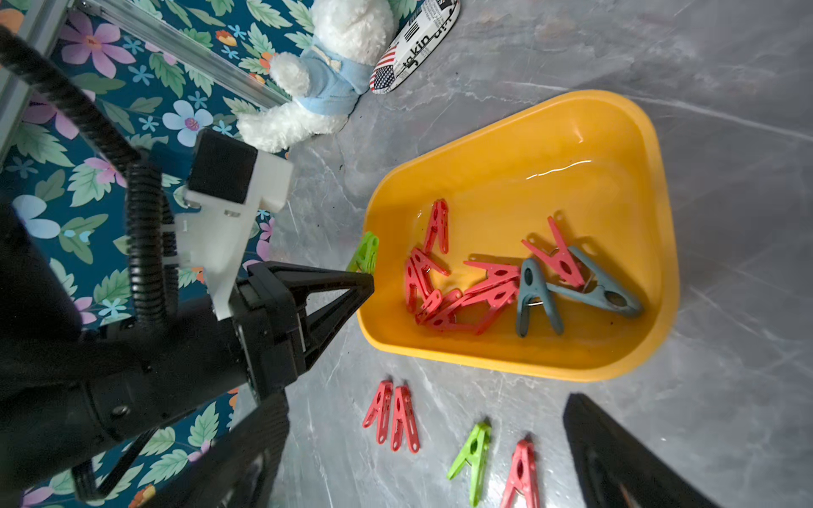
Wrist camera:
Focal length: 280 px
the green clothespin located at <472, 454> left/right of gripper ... Right
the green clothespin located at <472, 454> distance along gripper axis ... 7.5cm
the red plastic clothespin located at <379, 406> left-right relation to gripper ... Left
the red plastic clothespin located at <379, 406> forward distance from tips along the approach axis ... 13.8cm
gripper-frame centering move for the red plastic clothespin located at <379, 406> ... Left 4.1cm, down 18.8cm
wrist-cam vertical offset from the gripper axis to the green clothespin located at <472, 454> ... Down 15.6cm
